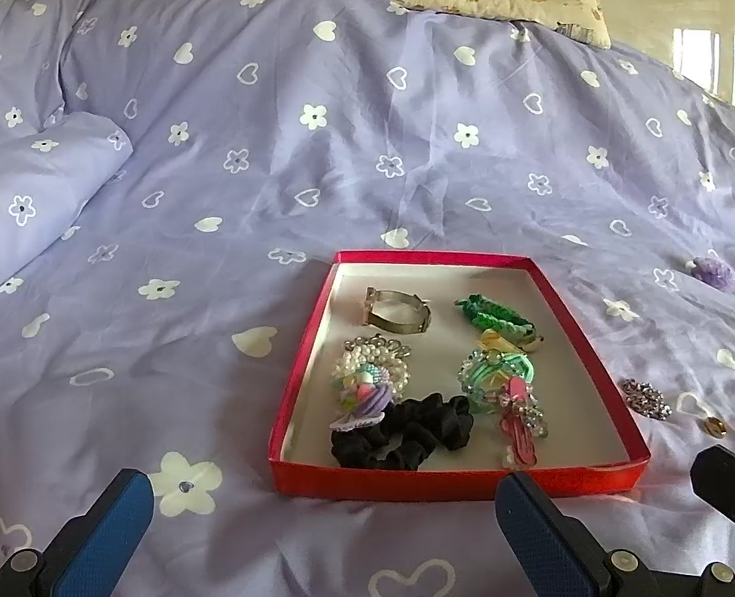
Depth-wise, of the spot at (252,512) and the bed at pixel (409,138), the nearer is the spot at (252,512).
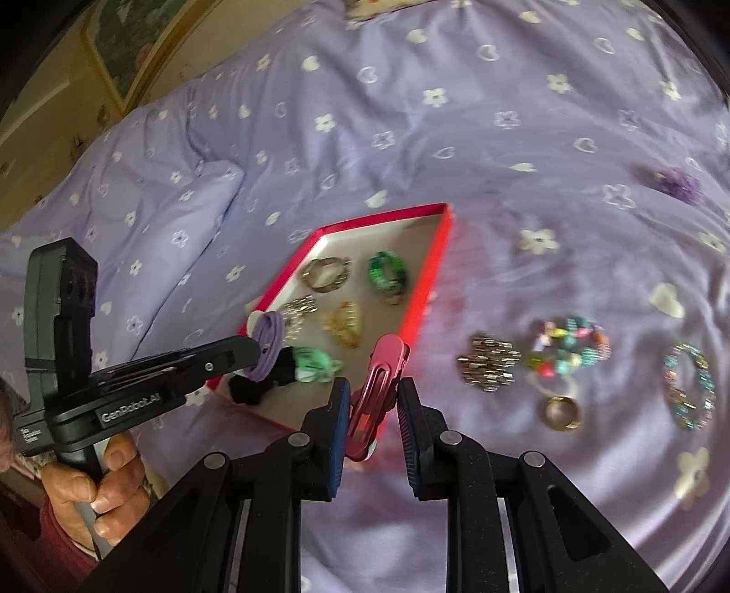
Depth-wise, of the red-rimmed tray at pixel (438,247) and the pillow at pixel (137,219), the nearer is the red-rimmed tray.
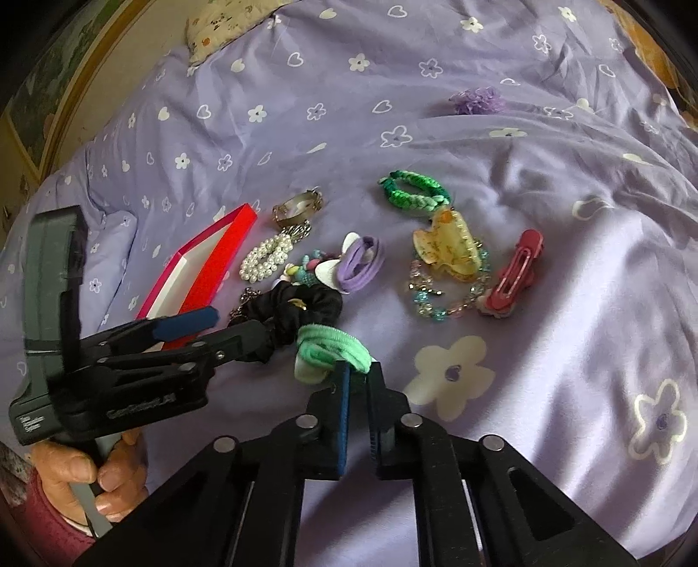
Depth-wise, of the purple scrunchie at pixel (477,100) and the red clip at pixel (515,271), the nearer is the red clip.
